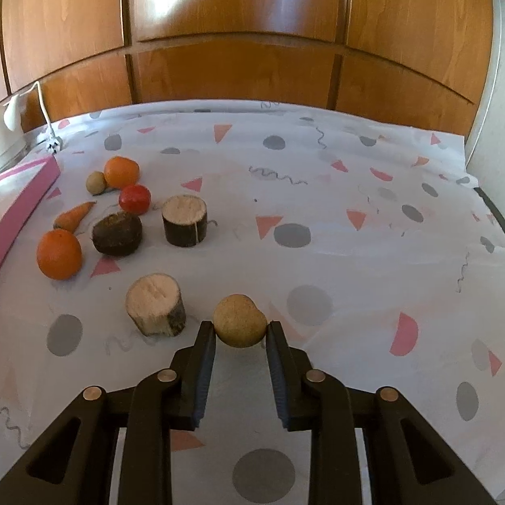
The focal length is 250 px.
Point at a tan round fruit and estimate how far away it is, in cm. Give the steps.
Pixel: (239, 320)
Endpoints: (220, 300), (256, 344)
Span in the image = √((256 - 220)² + (344 - 300)²) = 57 px
Physical span ≈ 2.7 cm
Distance = focal length × physical span / span in the image = 250 × 2.7 / 57 = 11.8 cm
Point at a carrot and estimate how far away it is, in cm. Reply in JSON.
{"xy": [73, 215], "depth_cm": 19.3}
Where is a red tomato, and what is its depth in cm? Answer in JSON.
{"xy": [135, 198], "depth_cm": 20.1}
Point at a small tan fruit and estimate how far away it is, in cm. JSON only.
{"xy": [96, 181], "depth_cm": 22.5}
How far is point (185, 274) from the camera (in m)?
0.17
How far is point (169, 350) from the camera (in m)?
0.13
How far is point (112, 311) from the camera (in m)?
0.15
